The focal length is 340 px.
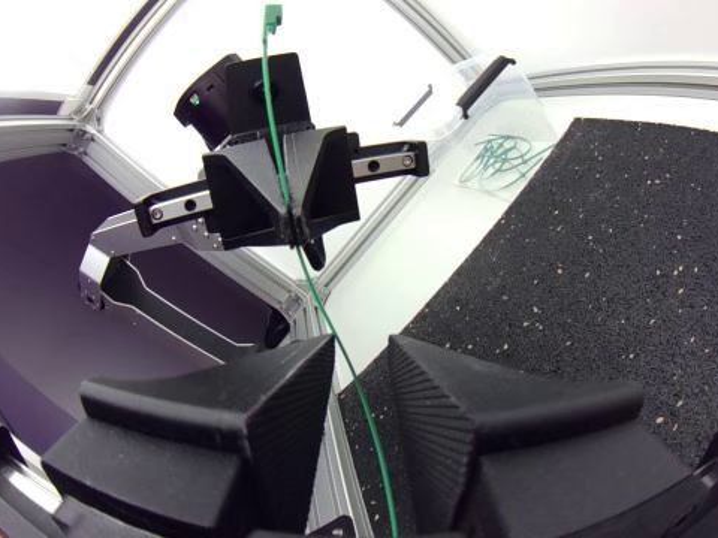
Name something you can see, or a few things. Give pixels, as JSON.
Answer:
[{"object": "transparent bin", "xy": [492, 105]}]

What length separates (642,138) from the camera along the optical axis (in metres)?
0.29

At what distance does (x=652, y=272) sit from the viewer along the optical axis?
0.22 meters

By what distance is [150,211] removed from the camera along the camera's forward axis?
0.503ft

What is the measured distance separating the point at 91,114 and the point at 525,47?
3.215 ft

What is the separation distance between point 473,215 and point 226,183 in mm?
467

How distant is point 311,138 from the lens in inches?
5.58

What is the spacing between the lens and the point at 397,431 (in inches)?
14.70

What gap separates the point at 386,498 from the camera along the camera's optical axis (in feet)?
1.04

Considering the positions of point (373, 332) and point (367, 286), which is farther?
point (367, 286)

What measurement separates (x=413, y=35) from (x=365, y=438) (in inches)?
33.15

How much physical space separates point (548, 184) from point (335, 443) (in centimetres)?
45.2

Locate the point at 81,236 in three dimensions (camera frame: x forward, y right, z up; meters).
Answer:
(1.288, -1.401, 0.140)

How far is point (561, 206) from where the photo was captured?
36.4 centimetres

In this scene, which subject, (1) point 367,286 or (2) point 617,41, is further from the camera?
(1) point 367,286

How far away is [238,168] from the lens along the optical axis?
0.407 feet

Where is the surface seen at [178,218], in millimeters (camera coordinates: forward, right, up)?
(162, -96, 26)

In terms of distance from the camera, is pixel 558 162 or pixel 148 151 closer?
pixel 558 162
